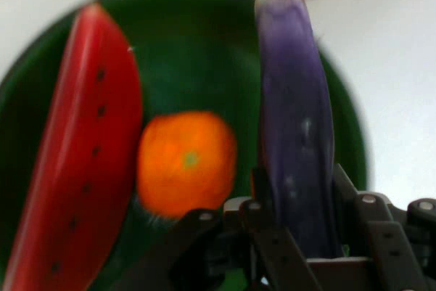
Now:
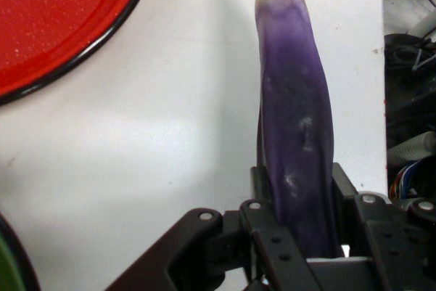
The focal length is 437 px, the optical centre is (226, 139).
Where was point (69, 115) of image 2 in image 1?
[360, 13]
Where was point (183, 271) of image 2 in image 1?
on the gripper
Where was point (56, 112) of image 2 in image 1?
[350, 10]
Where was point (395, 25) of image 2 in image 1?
out of view
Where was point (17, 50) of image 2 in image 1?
out of view
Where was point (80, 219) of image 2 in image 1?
[364, 98]
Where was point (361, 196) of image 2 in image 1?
on the gripper
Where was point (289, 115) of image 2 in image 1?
moved
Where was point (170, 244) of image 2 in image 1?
on the gripper
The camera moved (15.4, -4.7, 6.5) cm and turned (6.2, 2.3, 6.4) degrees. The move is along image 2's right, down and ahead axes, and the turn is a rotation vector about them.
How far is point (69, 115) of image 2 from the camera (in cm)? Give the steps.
In image 1: (360, 13)
Lens distortion: small
Without the rotation = (360, 13) rotated by (-6.2, -2.3, -6.4) degrees = (326, 51)
Disparity in x = 326 − 69 = 257 px
Pixels from centre = 326 − 226 = 100 px
Depth = (focal length × move right − pixels from centre × move ahead) / disparity = (437 × 15.4 − 100 × 6.5) / 257 = (6729.8 − 650) / 257 = 6079.8 / 257 = 23.7 cm
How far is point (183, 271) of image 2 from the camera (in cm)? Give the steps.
In image 1: it moves with the camera, so can't triangulate
Depth ≈ 12.5 cm
